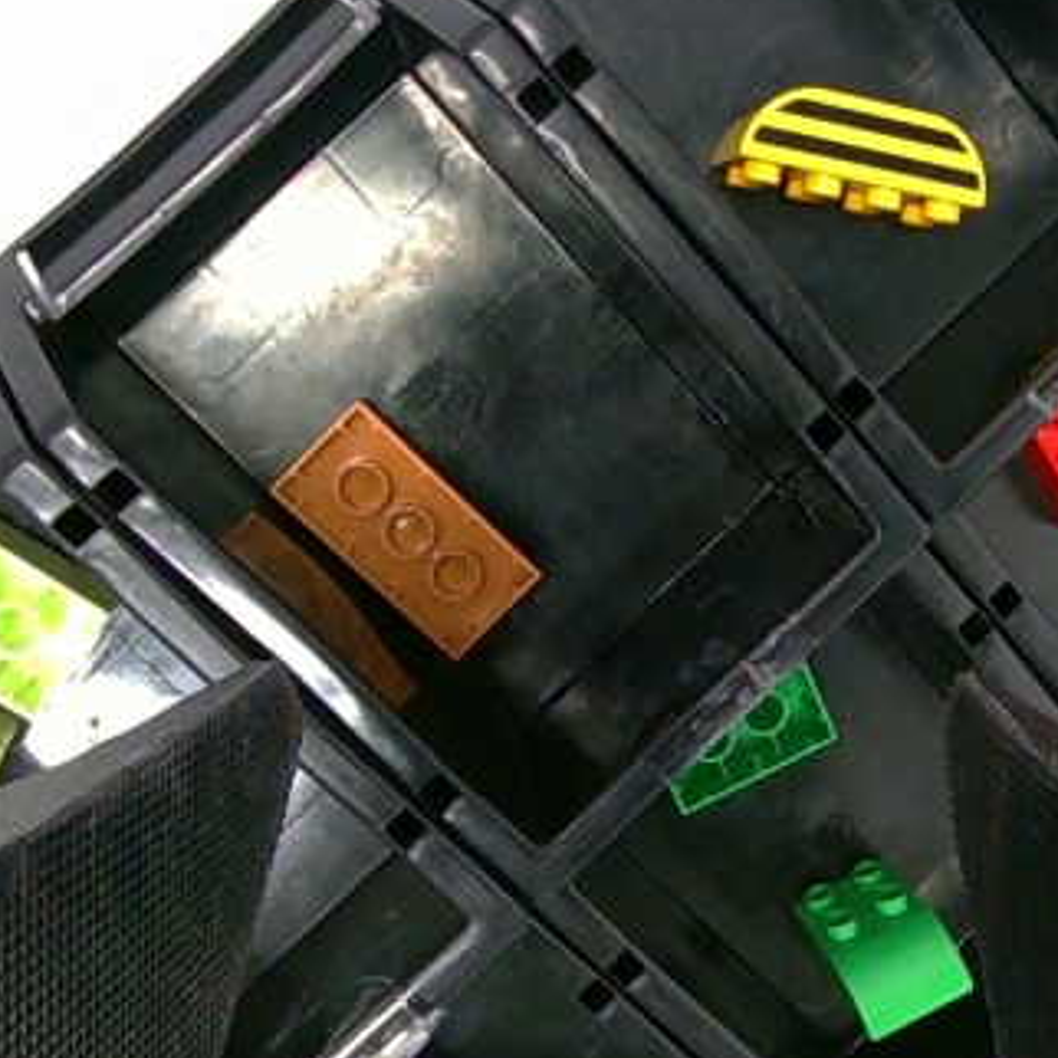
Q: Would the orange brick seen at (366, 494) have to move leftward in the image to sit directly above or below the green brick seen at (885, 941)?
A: no
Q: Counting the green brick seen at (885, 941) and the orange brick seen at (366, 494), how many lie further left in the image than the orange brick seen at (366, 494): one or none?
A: none
